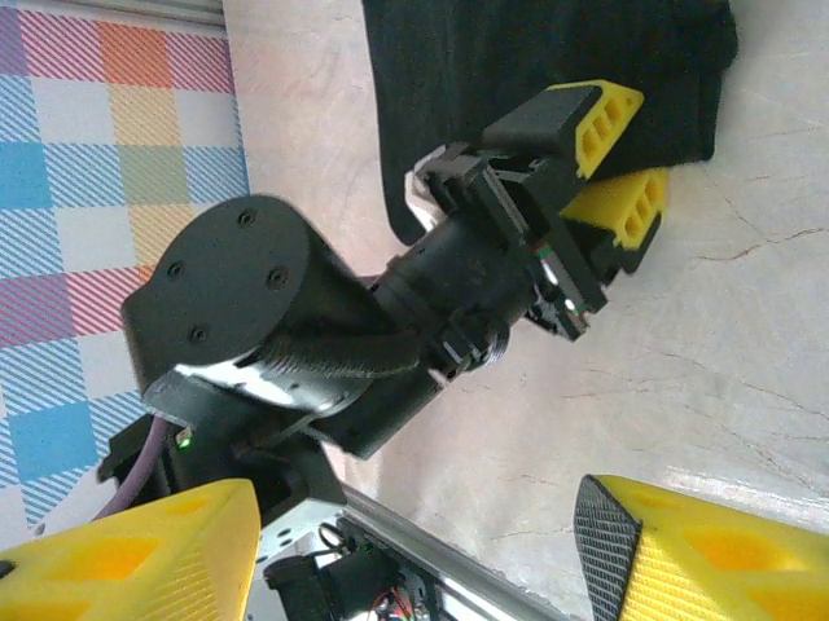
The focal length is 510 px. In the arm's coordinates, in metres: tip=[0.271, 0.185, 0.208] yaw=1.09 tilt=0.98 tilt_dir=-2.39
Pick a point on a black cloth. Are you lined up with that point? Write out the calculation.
Black cloth: at (518, 53)
Spot straight below the gripper: (816, 342)
Error right in the picture ≈ -0.148 m
Error up in the picture ≈ 0.144 m
Picture right, in the arm's axes = (cos(yaw), sin(yaw)) = (cos(1.09), sin(1.09)) = (0.462, 0.887)
Picture up, in the arm's axes = (-sin(yaw), cos(yaw)) = (-0.887, 0.462)
Move = error right × picture right + error up × picture up = -0.148 × (0.462, 0.887) + 0.144 × (-0.887, 0.462) = (-0.196, -0.065) m
Goal = tip + move = (0.271, 0.185) + (-0.196, -0.065) = (0.075, 0.120) m
Length of the move = √((-0.196)² + (-0.065)²) = 0.206 m
Lined up (within 0.02 m)? 0.206 ≥ 0.02, so no
